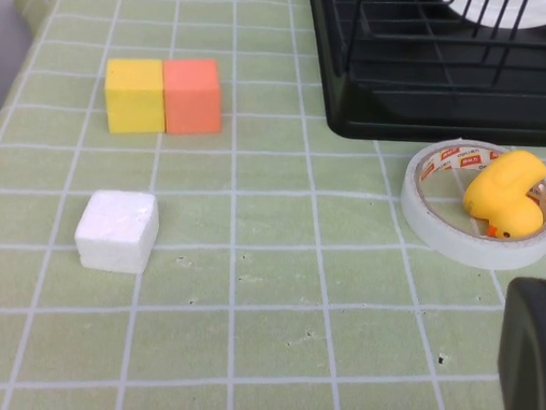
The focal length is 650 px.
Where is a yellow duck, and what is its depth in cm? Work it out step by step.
Position in the image: (496, 199)
Edge pixels: (486, 166), (540, 226)
Size in pixels = sqrt((540 - 486)^2 + (226 - 166)^2) = 81 px
Real size ≈ 4.6 cm
Depth = focal length * real size / size in pixels = 650 * 4.6 / 81 = 36.9 cm
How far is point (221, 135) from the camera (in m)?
0.457
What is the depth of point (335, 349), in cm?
33.0
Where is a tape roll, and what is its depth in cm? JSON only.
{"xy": [486, 253], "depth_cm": 37.2}
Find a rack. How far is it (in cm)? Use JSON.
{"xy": [412, 71], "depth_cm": 49.0}
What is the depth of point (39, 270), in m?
0.353
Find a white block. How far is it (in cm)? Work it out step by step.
Position in the image: (116, 232)
Edge pixels: (113, 271), (120, 192)
Size in pixels = sqrt((120 - 113)^2 + (271 - 192)^2) = 79 px
Real size ≈ 4.4 cm
Depth = focal length * real size / size in pixels = 650 * 4.4 / 79 = 36.2 cm
